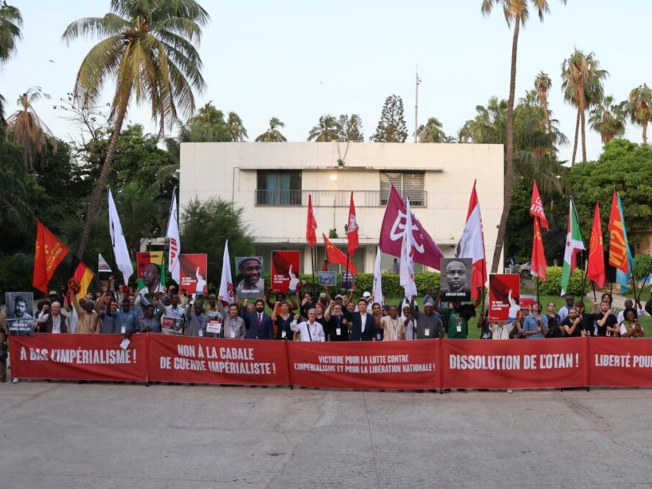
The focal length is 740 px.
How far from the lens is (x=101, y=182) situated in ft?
84.1

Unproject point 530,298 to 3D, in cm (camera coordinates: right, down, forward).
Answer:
(409, 109, 1462)

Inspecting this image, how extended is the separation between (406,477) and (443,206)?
26.1 m

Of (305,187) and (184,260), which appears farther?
(305,187)

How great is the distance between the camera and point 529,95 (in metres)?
59.1

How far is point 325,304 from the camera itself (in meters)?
15.2

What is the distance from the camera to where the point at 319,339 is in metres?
12.8

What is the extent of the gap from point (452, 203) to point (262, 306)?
21406mm

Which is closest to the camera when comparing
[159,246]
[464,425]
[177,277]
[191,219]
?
[464,425]

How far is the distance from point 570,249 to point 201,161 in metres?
22.0

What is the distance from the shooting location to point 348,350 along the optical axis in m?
12.2

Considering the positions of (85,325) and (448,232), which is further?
(448,232)

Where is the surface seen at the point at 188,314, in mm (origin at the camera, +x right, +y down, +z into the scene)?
(-2603, 1320, 14078)

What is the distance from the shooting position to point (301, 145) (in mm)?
33330

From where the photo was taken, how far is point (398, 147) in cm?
3320

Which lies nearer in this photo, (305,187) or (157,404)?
(157,404)

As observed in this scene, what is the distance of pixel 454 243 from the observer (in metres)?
33.3

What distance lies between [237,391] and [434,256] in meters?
4.66

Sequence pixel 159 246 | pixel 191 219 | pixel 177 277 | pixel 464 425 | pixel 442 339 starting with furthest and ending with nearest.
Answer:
pixel 159 246
pixel 191 219
pixel 177 277
pixel 442 339
pixel 464 425

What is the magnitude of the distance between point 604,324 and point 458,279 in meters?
2.65

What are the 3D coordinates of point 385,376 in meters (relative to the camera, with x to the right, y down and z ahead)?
(0.98, 2.18, 12.15)

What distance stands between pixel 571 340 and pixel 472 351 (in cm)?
164

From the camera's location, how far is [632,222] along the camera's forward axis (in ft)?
126
